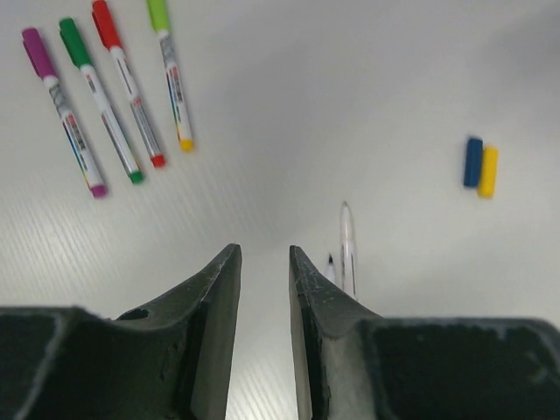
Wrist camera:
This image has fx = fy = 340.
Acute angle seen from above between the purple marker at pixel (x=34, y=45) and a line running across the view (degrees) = 65
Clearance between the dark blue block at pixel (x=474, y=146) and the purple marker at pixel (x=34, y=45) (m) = 0.282
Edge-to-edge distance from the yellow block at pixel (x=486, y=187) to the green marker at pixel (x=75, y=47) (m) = 0.268
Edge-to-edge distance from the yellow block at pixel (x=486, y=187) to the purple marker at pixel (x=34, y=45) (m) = 0.294
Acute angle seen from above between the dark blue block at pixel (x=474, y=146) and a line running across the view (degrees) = 80
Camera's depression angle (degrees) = 81
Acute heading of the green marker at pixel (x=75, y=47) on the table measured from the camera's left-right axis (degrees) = 64
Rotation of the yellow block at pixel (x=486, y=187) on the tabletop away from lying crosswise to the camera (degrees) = 82
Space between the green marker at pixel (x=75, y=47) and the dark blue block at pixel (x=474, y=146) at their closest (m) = 0.256
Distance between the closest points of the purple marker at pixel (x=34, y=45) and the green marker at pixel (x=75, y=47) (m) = 0.013
